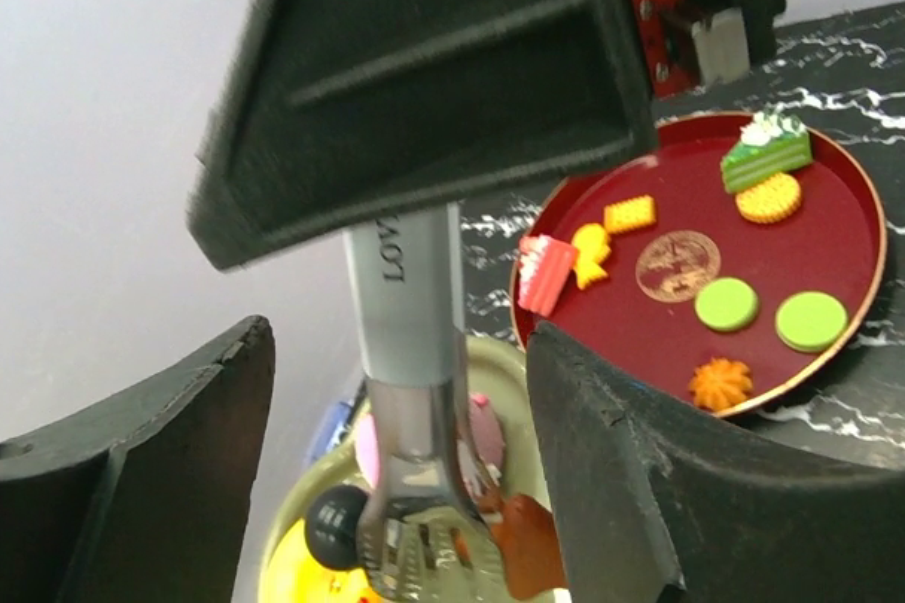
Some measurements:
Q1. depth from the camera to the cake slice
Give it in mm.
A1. ~520mm

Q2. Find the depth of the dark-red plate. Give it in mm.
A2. ~494mm

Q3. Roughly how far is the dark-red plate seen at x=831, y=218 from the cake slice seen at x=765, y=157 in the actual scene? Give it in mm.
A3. ~68mm

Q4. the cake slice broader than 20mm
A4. yes

